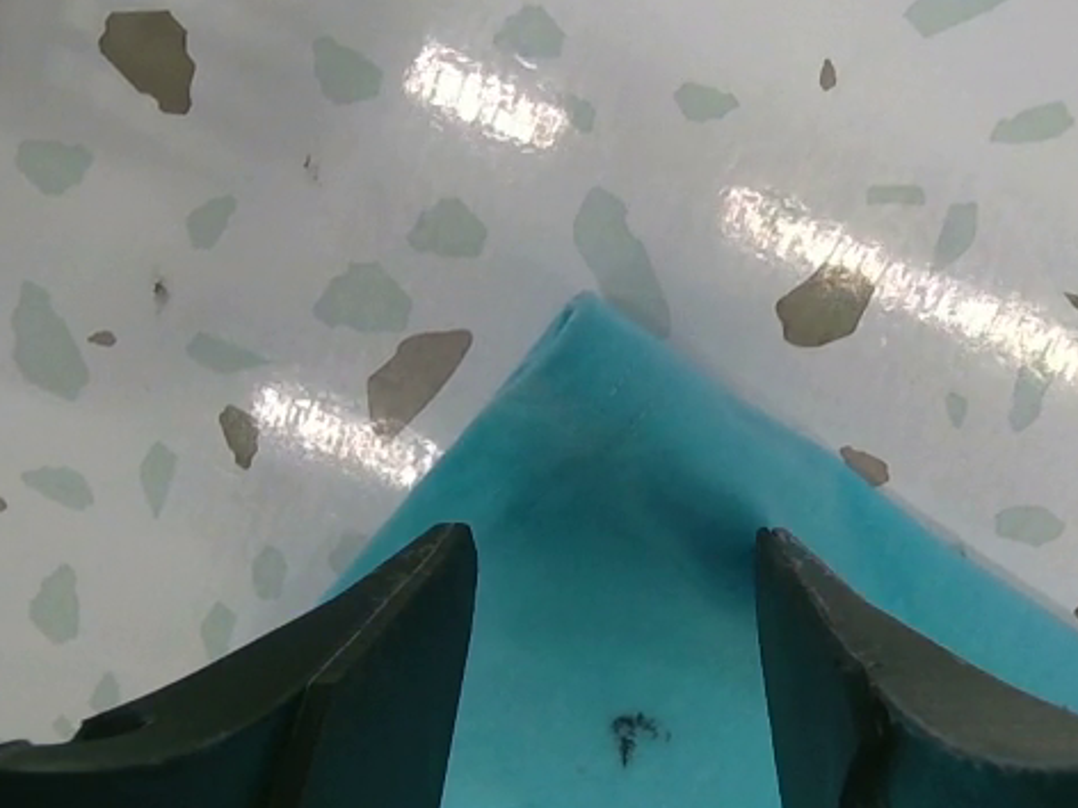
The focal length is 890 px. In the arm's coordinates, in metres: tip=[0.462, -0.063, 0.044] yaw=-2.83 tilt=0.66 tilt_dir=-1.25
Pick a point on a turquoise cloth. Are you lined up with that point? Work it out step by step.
Turquoise cloth: pixel (613, 482)
Going straight down, the gripper lands at: (617, 502)
Offset right in the picture ≈ -0.001 m
Offset up in the picture ≈ 0.003 m
Picture right, in the arm's axes = (cos(yaw), sin(yaw)) = (cos(-2.83), sin(-2.83)) = (-0.952, -0.307)
Picture up, in the arm's axes = (-sin(yaw), cos(yaw)) = (0.307, -0.952)
Move = offset right * picture right + offset up * picture up = -0.001 * (-0.952, -0.307) + 0.003 * (0.307, -0.952) = (0.002, -0.003) m
Goal = tip + move = (0.462, -0.063) + (0.002, -0.003) = (0.464, -0.066) m
Length of the move = sqrt(0.002^2 + (-0.003)^2) = 0.004 m
Lined up (within 0.02 m)? 0.004 < 0.02, so yes
